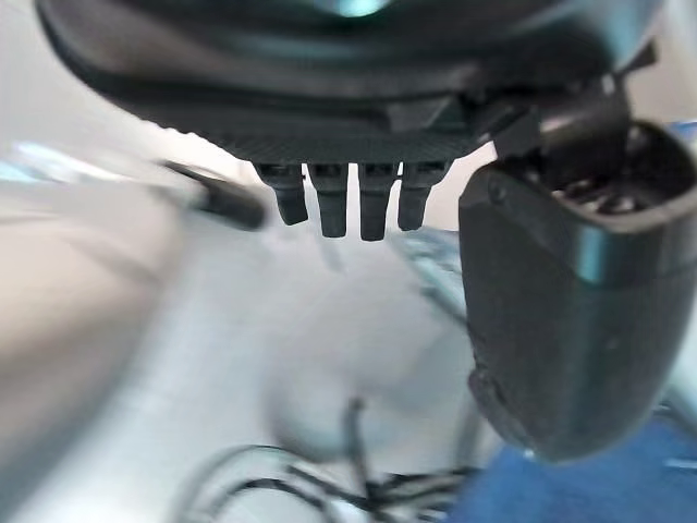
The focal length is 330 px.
Q: How far from the camera would you say the point at <588, 434> is (centimetres)? Reply in plain English.
A: The camera is 6.7 cm from the point at <588, 434>.
Q: Is the point at <540, 136> nearer to the point the photo was taken from than the point at <491, 343>?
A: yep
Q: Find the distance between the point at <252, 244> and the point at <297, 134>. Use centimetres. Reply in plain English.
A: It comes to 53.8 cm.
